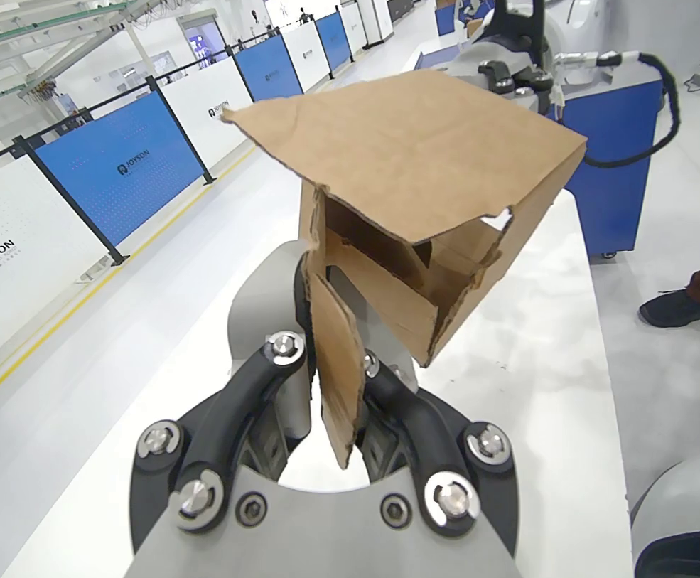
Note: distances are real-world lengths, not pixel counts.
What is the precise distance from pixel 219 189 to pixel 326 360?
11.618 feet

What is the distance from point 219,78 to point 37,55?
11.775 ft

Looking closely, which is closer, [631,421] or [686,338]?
[631,421]

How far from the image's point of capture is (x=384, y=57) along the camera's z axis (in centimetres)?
501.7

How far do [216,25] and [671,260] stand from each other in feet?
22.86

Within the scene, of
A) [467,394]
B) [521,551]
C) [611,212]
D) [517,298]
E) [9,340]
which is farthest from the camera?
[9,340]

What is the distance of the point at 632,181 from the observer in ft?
3.34

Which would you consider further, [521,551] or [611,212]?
[611,212]

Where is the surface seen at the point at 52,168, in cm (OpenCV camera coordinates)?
(-216.7, -87.5, 219.1)

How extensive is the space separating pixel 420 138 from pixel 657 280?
4.721 ft

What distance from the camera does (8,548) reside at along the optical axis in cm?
105.8

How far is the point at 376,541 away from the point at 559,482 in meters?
0.31

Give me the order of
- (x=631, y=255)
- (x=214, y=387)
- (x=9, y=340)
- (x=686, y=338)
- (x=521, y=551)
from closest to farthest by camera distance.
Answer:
(x=521, y=551), (x=214, y=387), (x=686, y=338), (x=631, y=255), (x=9, y=340)

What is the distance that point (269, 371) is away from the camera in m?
0.09

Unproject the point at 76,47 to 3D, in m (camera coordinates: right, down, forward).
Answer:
(-4.278, -3.787, 4.563)

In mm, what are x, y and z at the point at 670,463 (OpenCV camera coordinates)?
(737, 402, 790)

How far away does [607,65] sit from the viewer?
0.774 feet

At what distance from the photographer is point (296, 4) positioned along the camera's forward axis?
5323mm

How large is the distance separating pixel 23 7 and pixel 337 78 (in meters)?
4.46

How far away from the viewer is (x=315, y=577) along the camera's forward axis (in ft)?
0.17

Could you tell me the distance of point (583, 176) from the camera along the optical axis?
1.05m

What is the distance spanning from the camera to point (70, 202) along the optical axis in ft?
7.52

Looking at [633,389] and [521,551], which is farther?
[633,389]
